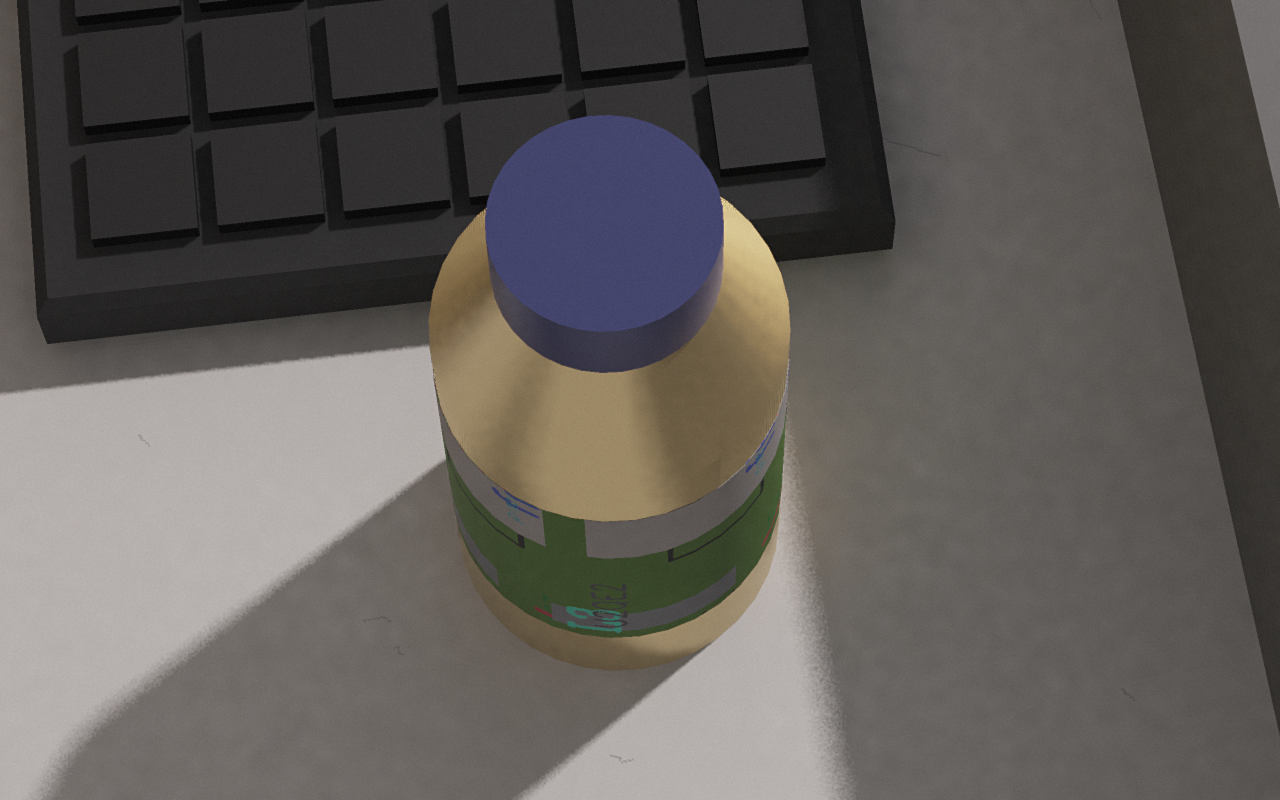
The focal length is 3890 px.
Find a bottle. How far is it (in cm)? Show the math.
Position in the image: (612, 397)
Endpoints: (436, 393), (787, 393)
Span in pixels = 787 − 436 = 351 px
Actual span ≈ 4.7 cm
Distance from the camera = focal length × actual span ÷ span in pixels = 3890 × 4.7 ÷ 351 = 52.1 cm
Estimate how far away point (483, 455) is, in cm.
51.3
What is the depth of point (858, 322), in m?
0.595
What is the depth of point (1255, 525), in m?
0.565
